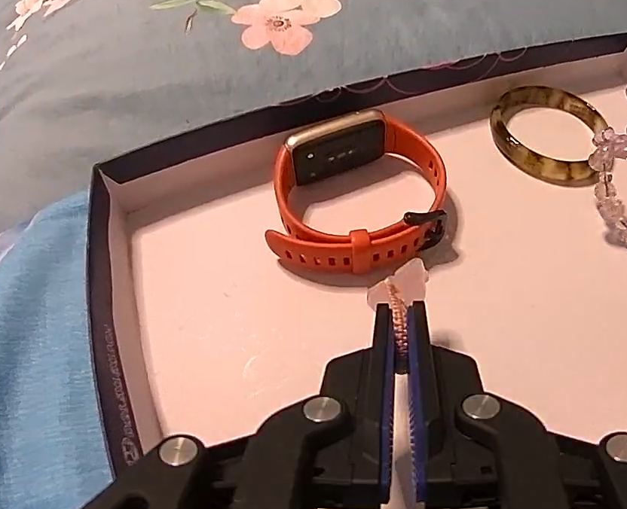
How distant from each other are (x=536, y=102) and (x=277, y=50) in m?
0.232

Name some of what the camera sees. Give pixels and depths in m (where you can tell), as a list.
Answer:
- mottled amber bangle (549, 138)
- pale flower pendant (407, 285): 0.126 m
- shallow white-lined box tray (240, 330): 0.161 m
- orange smartwatch (360, 187): 0.190 m

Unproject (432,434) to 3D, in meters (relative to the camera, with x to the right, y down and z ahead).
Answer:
(0.020, 0.033, 0.077)

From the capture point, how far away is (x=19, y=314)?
0.543 feet

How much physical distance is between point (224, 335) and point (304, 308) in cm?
3.0

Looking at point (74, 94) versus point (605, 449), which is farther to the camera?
point (74, 94)

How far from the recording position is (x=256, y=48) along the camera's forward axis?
36.4 centimetres

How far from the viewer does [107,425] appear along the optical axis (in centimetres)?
11.4

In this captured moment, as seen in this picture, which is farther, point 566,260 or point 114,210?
point 114,210

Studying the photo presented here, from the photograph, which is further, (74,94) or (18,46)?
(18,46)

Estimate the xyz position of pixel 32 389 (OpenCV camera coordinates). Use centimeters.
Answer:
(-11.0, 5.4, 15.0)

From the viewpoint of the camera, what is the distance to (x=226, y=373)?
0.499 feet

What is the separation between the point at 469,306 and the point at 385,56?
28.3cm

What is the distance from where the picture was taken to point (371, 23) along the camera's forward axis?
0.387 meters

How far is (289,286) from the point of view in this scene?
0.168 metres

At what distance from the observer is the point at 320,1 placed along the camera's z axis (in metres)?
0.407

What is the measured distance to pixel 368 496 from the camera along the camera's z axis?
0.072 meters

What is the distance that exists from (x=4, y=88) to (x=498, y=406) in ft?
1.669
